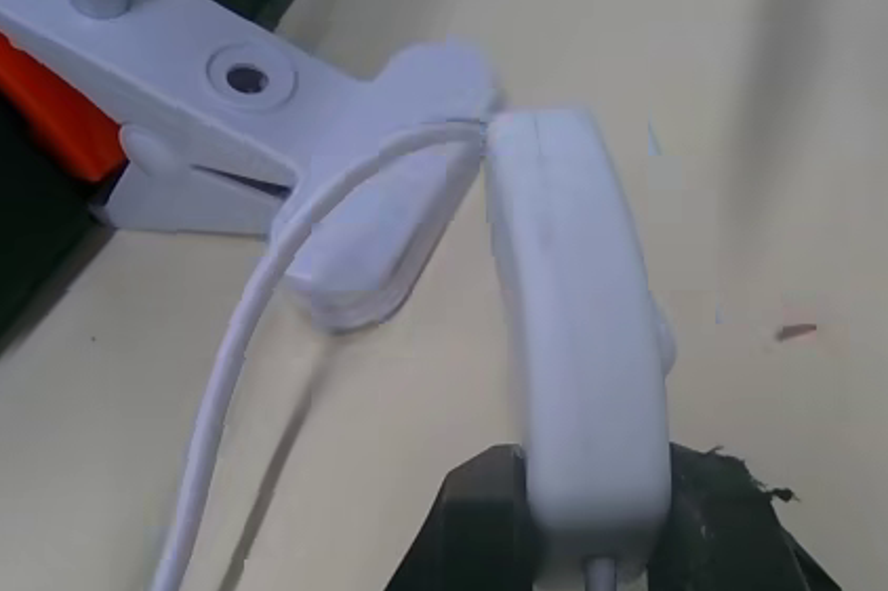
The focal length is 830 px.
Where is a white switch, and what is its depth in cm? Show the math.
Pixel: (571, 329)
Opposite edges: (514, 350), (666, 328)
Size in the image = sqrt((666 - 514)^2 + (350 - 328)^2) = 154 px
True size: about 1.6 cm
Distance = focal length * true size / size in the image = 830 * 1.6 / 154 = 8.6 cm
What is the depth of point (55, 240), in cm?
18.9
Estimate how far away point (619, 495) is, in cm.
7.5
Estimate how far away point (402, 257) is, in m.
0.160
